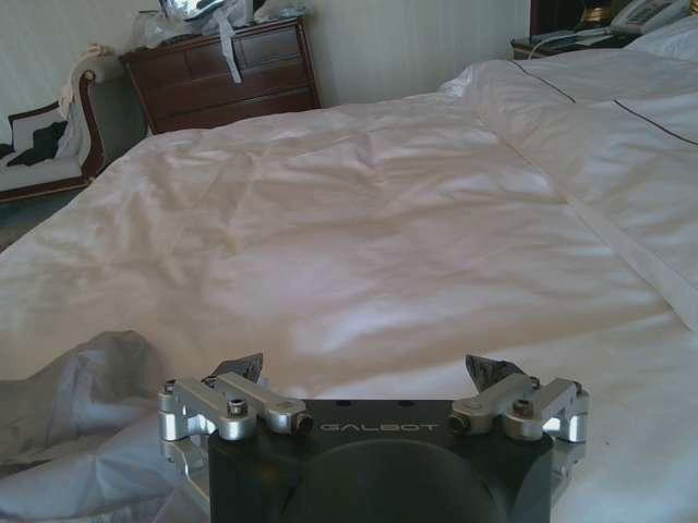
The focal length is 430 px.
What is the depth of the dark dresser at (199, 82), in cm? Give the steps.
Physical span ~ 114.9 cm
Edges: (138, 94), (310, 61)
Apparent span = sqrt((310 - 138)**2 + (94 - 61)**2) = 175 px
Distance from the camera = focal length * physical span / apparent span = 430 * 114.9 / 175 = 282.3 cm
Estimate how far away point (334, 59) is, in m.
3.139
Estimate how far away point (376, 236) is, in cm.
61.9
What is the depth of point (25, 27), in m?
2.975
